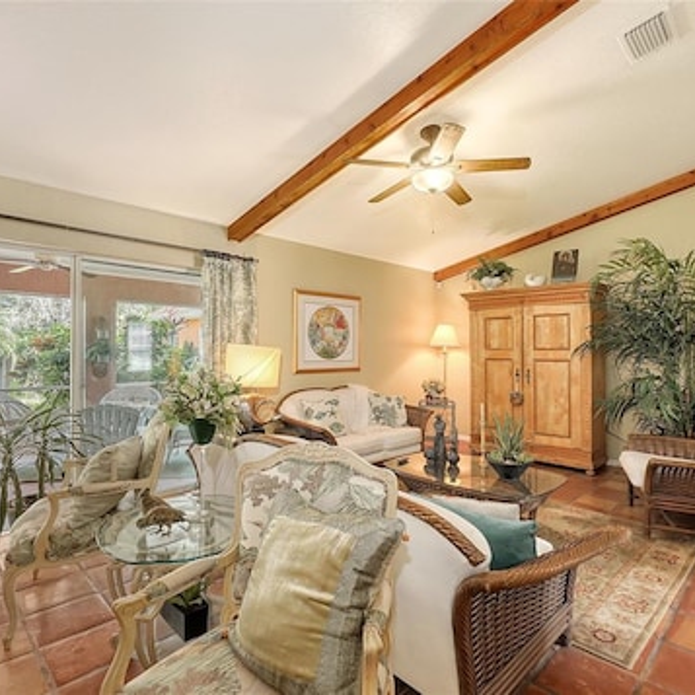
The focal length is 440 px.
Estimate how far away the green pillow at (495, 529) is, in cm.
144.1
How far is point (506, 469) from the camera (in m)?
2.81
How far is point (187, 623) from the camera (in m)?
1.90
